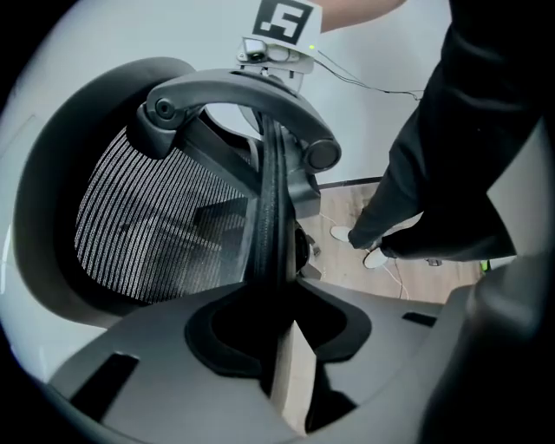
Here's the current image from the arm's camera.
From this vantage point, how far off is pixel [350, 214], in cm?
108.1 cm
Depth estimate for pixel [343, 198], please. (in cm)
115.7 cm
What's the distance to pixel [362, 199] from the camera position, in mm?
1098 mm
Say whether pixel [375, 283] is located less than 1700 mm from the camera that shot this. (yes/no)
yes
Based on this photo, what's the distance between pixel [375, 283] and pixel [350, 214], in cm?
60.8 cm
